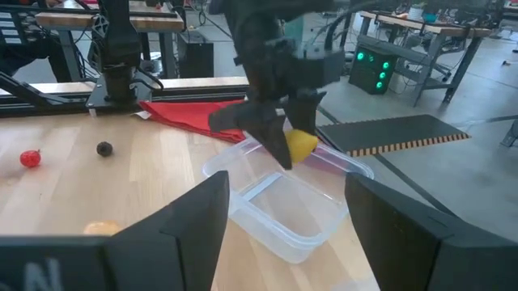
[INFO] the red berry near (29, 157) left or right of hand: left
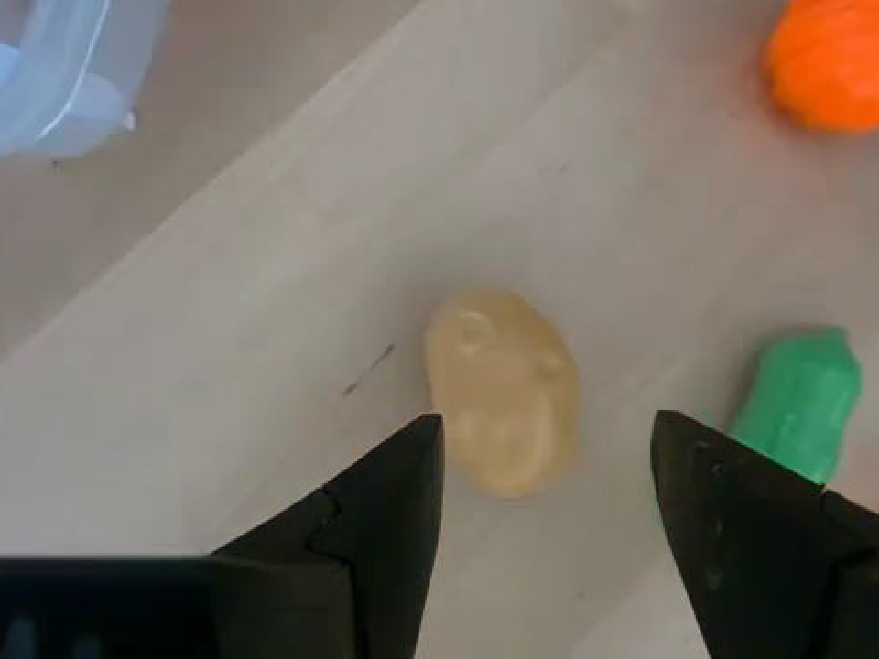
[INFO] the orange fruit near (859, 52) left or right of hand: right
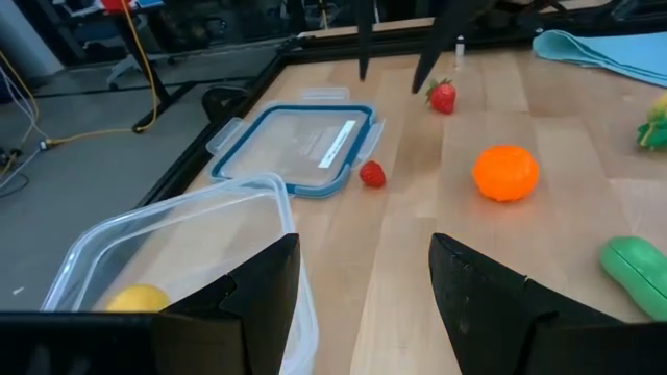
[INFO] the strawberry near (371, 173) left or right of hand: right
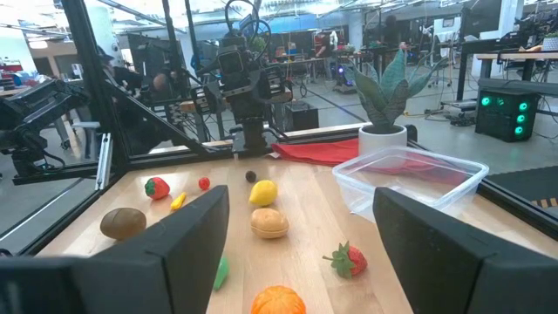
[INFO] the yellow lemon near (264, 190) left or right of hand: left
